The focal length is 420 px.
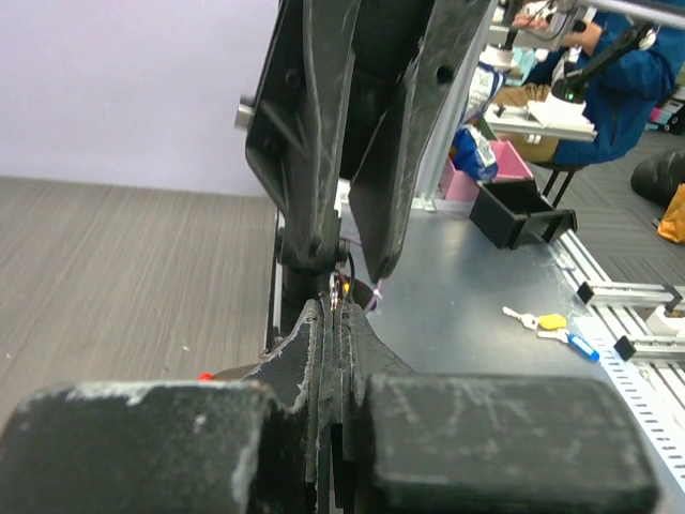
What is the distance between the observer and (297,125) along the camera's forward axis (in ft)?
0.552

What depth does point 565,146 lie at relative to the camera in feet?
4.357

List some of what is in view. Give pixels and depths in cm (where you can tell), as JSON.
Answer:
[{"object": "pink box", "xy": [461, 187], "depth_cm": 84.7}, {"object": "black box", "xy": [524, 210]}]

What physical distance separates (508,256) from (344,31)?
2.237 feet

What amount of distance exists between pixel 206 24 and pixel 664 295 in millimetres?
851

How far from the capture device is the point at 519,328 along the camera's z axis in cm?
62.0

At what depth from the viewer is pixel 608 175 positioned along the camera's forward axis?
307.0 cm

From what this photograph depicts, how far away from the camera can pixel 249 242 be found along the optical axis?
68.7 cm

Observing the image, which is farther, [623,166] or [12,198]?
[623,166]

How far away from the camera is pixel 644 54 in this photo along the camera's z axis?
1.066 m

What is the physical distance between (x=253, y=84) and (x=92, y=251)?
1.189 ft

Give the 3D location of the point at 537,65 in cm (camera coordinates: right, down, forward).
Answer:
(73.6, -73.2, 157.5)

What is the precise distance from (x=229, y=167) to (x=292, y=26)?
658 millimetres

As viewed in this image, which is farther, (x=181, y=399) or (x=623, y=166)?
(x=623, y=166)

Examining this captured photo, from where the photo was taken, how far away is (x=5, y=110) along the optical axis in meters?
0.684

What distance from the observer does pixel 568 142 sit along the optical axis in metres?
1.321

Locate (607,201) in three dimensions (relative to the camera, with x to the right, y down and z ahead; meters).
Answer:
(1.737, -0.378, 2.739)

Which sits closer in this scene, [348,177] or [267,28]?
[348,177]
